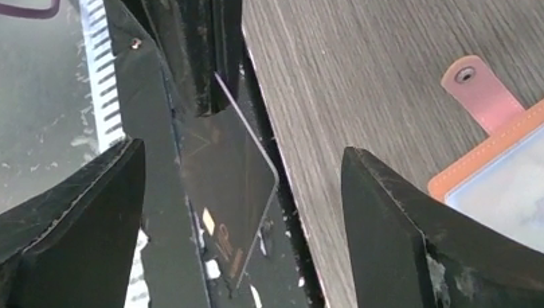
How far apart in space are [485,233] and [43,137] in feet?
1.39

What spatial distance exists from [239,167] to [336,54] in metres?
0.09

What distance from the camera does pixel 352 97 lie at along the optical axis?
0.34 metres

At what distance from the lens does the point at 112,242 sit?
0.389ft

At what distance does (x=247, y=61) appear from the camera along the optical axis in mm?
382

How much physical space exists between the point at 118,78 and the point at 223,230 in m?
0.15

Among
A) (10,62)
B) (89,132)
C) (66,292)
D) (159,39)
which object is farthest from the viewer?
(10,62)

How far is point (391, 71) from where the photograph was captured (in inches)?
13.05

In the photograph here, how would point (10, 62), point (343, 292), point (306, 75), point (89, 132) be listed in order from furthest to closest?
point (10, 62) > point (89, 132) > point (306, 75) > point (343, 292)

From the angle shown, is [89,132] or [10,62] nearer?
[89,132]

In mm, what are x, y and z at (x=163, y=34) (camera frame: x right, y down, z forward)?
(-35, -38, 180)

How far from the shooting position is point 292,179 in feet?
1.14

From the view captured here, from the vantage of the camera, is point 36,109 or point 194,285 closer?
point 194,285

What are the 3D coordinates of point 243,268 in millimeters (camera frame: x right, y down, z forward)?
(-17, 66, 349)

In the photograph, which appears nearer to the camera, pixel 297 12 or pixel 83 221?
pixel 83 221

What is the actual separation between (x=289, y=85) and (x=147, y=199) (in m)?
0.12

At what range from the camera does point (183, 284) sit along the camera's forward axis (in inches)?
14.38

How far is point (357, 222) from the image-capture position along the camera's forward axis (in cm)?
12.9

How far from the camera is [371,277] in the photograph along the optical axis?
0.12 meters

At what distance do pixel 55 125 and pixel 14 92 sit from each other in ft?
0.23

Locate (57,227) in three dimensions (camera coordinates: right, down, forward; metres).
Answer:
(-0.033, 0.011, 0.089)

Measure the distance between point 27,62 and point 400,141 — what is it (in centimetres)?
33.7

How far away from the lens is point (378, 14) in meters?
0.34
